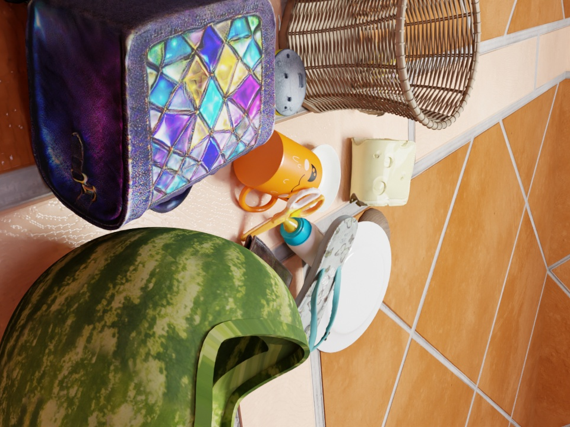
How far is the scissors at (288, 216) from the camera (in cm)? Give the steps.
Edge pixels: (245, 240), (312, 187)
True size across the line of sight ≈ 11.4 cm
Size in pixels = sqrt((312 - 245)^2 + (240 - 187)^2) = 85 px
Focal length ≈ 540 px
Depth = focal length * true size / size in pixels = 540 * 11.4 / 85 = 72.4 cm
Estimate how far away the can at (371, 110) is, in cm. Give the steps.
Edge pixels: (395, 73), (358, 111)
True size across the line of sight ≈ 8.7 cm
Size in pixels = sqrt((395 - 358)^2 + (111 - 73)^2) = 53 px
Depth = focal length * true size / size in pixels = 540 * 8.7 / 53 = 88.6 cm
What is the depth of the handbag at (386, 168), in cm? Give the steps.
Edge pixels: (382, 138), (382, 206)
True size across the line of sight ≈ 11.6 cm
Size in pixels = 206 - 138 = 68 px
Depth = focal length * true size / size in pixels = 540 * 11.6 / 68 = 92.1 cm
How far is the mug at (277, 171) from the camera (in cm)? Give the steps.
Edge pixels: (238, 200), (321, 163)
True size across the line of sight ≈ 11.9 cm
Size in pixels = sqrt((321 - 238)^2 + (200 - 163)^2) = 91 px
Depth = focal length * true size / size in pixels = 540 * 11.9 / 91 = 70.6 cm
